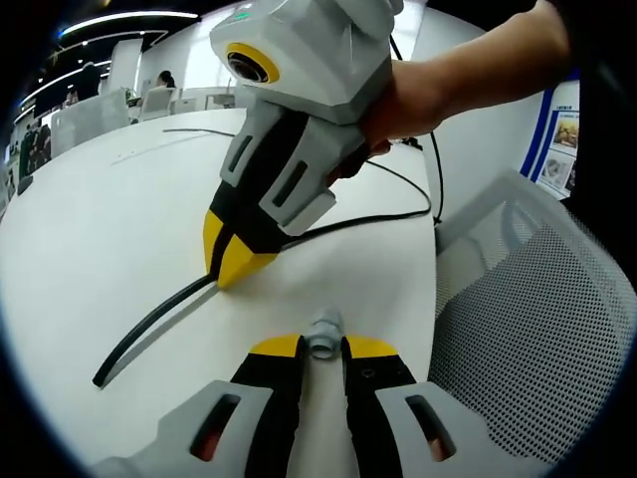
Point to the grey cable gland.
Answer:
(324, 333)

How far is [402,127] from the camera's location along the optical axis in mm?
107

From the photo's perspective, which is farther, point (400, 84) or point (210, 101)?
point (210, 101)

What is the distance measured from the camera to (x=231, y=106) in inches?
91.18

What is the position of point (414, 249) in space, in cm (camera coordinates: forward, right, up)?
(24.6, 11.7, -0.9)

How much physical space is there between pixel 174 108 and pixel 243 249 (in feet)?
11.789

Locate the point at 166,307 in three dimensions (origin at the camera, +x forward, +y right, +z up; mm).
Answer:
(105, -100, -42)

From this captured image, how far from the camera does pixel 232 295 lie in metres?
0.138

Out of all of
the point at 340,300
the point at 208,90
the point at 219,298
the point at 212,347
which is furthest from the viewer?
the point at 208,90

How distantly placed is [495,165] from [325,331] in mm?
2499

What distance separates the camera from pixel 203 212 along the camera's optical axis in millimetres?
202

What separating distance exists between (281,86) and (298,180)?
5.0cm

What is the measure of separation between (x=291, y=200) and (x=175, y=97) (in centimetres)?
382.3

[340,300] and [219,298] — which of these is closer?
[219,298]

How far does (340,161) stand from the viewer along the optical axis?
0.330 feet

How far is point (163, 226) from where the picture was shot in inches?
6.63

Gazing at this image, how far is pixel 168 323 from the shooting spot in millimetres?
105

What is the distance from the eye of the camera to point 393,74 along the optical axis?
0.301 feet
